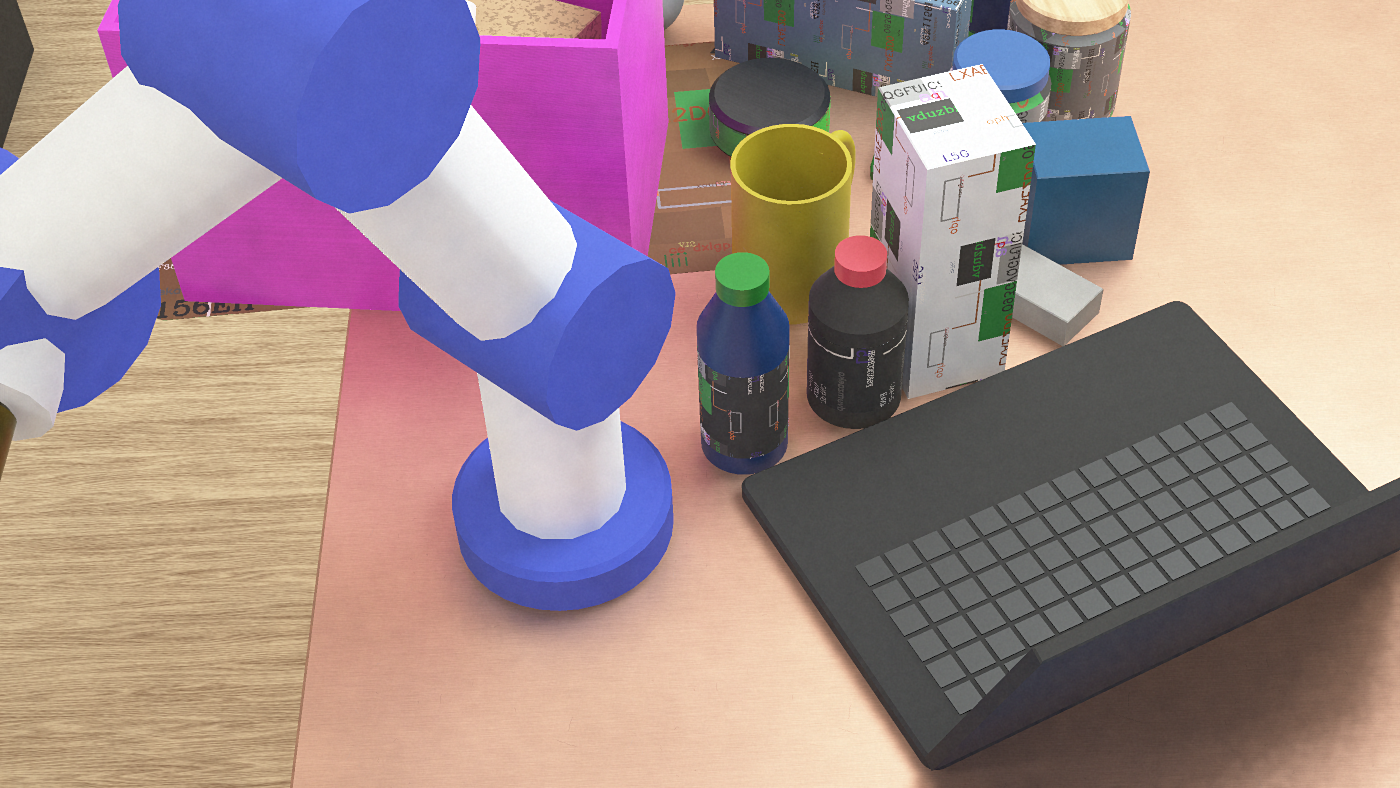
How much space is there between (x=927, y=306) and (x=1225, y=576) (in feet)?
1.056

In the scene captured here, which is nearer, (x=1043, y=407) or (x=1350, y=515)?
(x=1350, y=515)

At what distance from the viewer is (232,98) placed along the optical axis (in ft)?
2.346

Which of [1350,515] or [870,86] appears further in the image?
[870,86]

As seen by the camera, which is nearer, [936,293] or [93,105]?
[93,105]

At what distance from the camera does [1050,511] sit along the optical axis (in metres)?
1.097

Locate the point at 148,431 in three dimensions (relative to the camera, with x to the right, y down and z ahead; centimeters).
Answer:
(-60.8, 4.1, 209.2)

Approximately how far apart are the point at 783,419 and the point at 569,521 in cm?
15.0

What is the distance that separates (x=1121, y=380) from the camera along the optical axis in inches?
45.84

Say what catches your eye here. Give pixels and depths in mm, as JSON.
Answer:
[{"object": "block", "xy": [1085, 190], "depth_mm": 1202}, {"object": "bottle", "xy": [743, 369], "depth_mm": 1068}]

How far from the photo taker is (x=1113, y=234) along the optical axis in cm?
123.2

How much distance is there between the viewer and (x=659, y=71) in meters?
1.283

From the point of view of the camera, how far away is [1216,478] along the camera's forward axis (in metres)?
1.110

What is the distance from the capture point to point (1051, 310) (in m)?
1.191

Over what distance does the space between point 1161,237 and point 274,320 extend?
1234mm

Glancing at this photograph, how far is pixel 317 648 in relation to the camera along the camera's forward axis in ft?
3.483

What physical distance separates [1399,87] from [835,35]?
40.8 cm

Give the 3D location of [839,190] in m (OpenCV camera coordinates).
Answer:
(0.085, -0.124, 1.152)
